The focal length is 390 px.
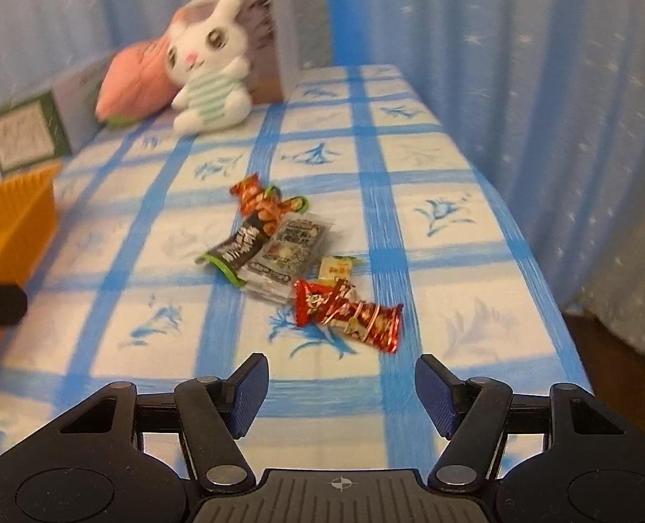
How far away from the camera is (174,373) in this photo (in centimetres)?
24.5

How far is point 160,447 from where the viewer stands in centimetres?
19.6

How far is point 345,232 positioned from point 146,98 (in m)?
0.452

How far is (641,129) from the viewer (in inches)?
23.41

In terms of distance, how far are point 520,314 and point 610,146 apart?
2.303ft

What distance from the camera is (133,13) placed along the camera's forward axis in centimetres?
71.1

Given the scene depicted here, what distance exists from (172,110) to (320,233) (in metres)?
0.469

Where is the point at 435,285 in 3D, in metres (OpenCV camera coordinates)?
(0.082, 0.017, 0.277)

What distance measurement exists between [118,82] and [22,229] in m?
0.328

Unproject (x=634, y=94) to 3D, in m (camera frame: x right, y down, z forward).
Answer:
(0.630, -0.348, 0.555)

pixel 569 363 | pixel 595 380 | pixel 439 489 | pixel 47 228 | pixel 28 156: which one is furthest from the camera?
pixel 595 380

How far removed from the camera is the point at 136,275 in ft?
1.048

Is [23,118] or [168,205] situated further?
[23,118]

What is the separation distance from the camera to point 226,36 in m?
0.438

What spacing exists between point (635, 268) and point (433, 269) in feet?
3.214

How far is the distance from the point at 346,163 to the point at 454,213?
0.131m

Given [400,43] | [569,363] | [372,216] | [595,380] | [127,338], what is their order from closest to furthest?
[569,363] → [127,338] → [372,216] → [400,43] → [595,380]

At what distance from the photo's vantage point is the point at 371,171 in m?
0.389

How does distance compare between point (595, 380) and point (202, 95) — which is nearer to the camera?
point (202, 95)

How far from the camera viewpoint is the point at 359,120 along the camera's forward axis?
0.482m

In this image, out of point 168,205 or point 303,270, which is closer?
point 303,270

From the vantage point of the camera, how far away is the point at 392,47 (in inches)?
26.40

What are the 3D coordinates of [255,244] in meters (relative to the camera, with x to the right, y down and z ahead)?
(-0.053, -0.014, 0.309)
